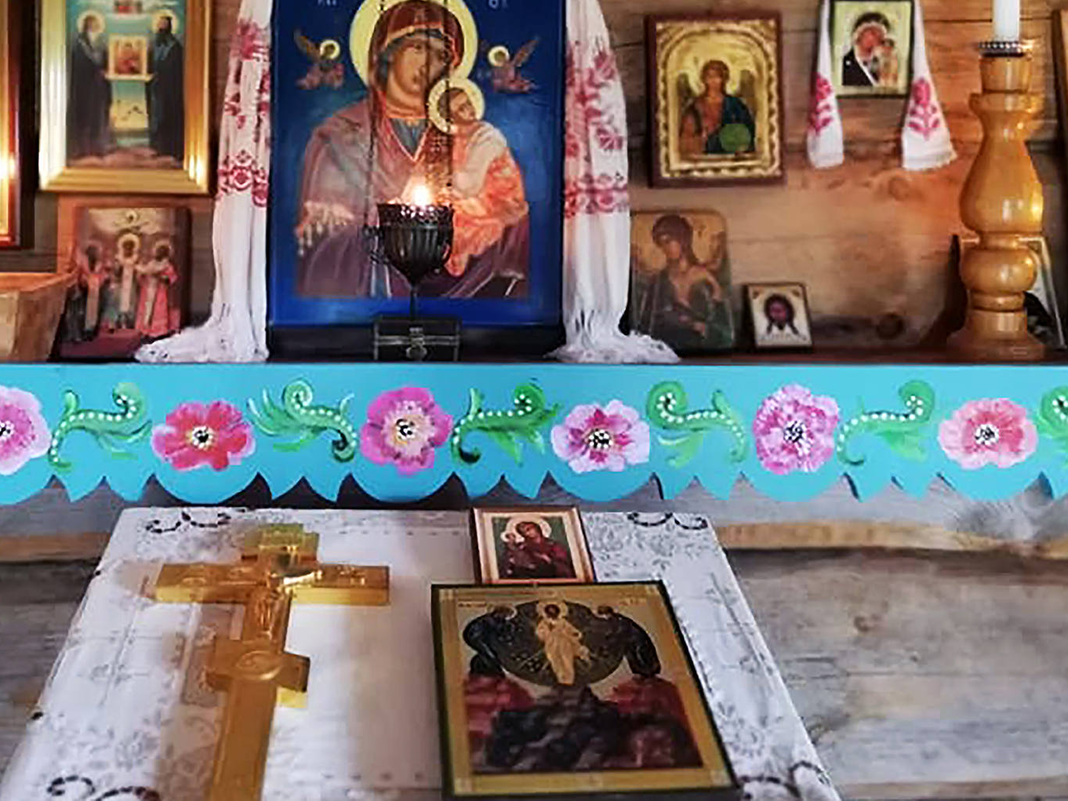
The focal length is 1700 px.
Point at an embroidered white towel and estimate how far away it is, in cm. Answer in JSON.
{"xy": [918, 103], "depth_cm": 158.6}
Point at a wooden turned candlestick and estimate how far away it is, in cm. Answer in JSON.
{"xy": [1000, 211], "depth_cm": 148.6}
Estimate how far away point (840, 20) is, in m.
1.597
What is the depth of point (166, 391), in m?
1.432
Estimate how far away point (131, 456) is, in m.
1.426
